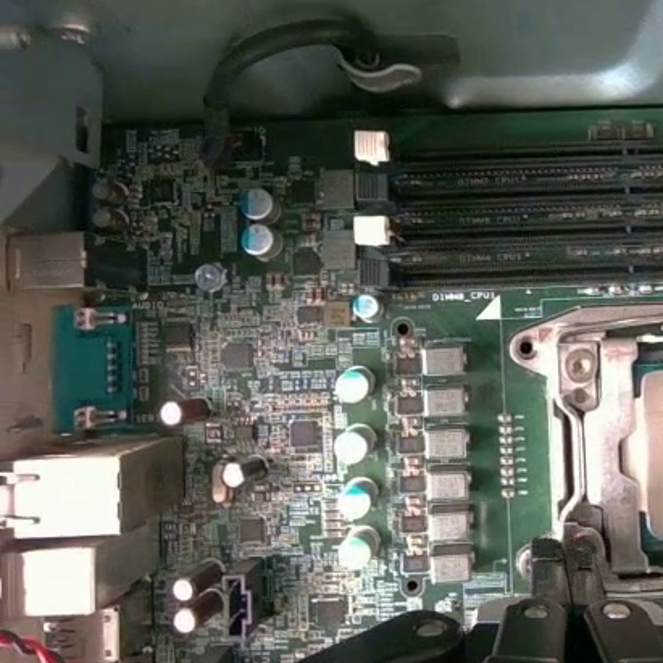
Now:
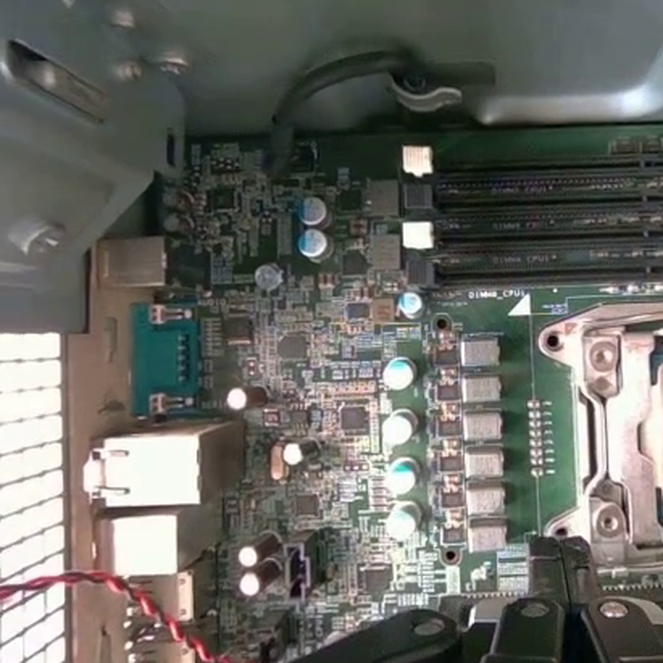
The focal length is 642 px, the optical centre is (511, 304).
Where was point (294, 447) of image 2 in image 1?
[235, 467]
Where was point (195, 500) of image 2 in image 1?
[116, 531]
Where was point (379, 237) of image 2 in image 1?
[334, 233]
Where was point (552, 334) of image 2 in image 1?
[525, 341]
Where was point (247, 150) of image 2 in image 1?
[188, 137]
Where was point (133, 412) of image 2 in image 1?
[54, 428]
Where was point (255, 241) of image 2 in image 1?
[197, 237]
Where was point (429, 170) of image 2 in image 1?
[385, 158]
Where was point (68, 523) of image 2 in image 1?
out of view
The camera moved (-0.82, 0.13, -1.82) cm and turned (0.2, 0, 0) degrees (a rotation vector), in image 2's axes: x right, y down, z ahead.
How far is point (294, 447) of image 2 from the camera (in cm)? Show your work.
In image 1: (235, 467)
Lens distortion: small
Corrected for the turn = (235, 467) rotated by (-0.2, 0, 0) degrees = (235, 469)
Disparity in x = 235 - 294 = -59 px
Pixels from centre = 235 - 511 = -276 px
Depth = (focal length * move right - pixels from centre * move ahead) / disparity = (642 * (-0.82) - (-276) * (-1.82)) / (-59) = (-526.44 - 502.32) / (-59) = -1028.76 / (-59) = 17.4 cm
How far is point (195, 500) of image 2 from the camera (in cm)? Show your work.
In image 1: (116, 531)
Lens distortion: small
Corrected for the turn = (116, 531) rotated by (-0.2, 0, 0) degrees = (116, 534)
Disparity in x = 116 - 195 = -79 px
Pixels from centre = 116 - 511 = -395 px
Depth = (focal length * move right - pixels from centre * move ahead) / disparity = (642 * (-0.82) - (-395) * (-1.82)) / (-79) = (-526.44 - 718.9) / (-79) = -1245.34 / (-79) = 15.8 cm
